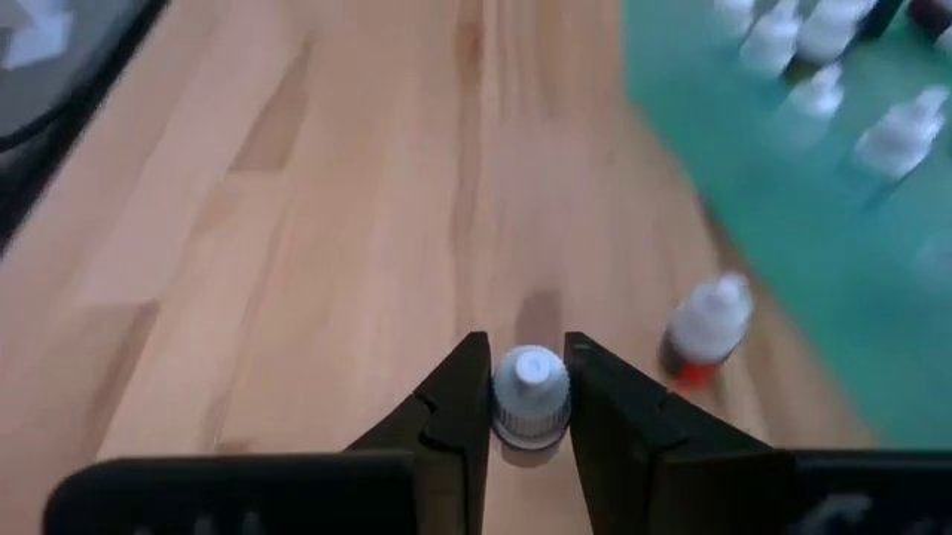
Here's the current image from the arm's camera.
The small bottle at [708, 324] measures 1.9 cm across.
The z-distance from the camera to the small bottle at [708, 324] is 12.5 cm.
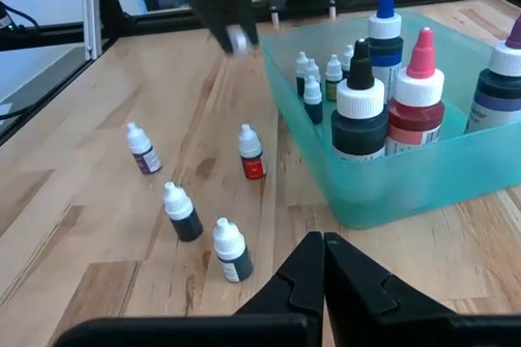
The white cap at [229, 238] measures 1.6 cm across.
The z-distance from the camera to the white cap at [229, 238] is 19.6 cm.
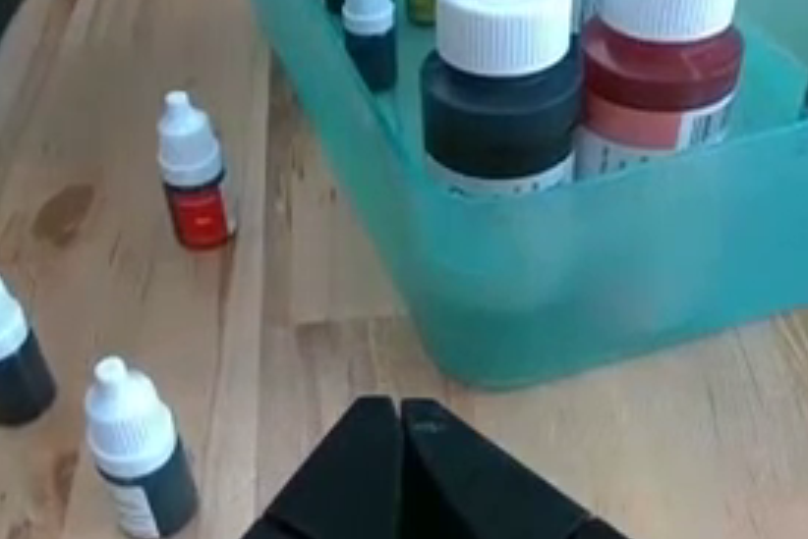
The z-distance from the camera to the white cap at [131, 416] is 19.6 cm.
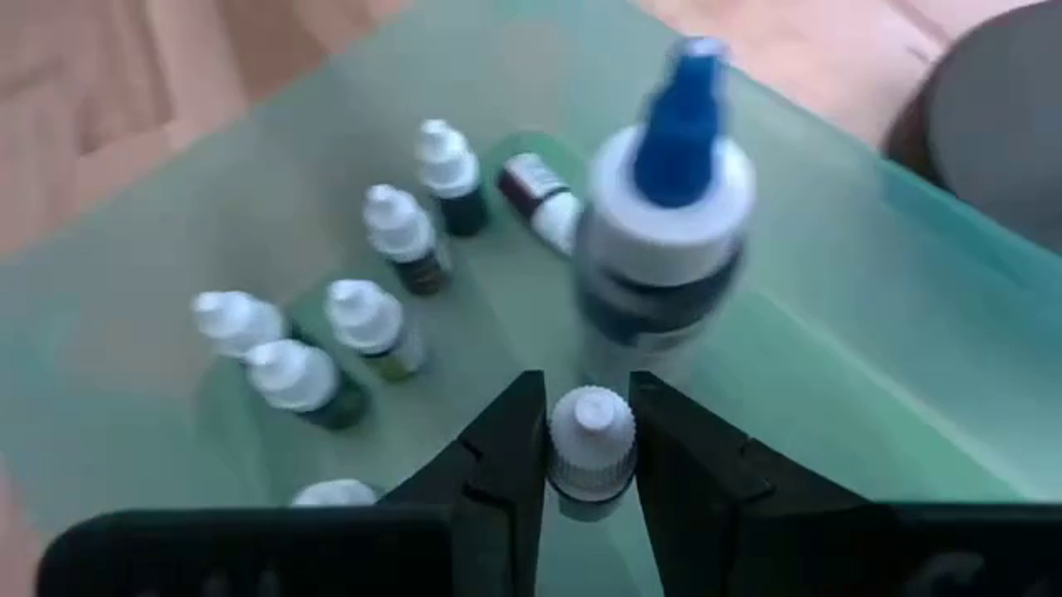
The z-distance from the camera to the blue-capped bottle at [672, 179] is 8.5 cm.
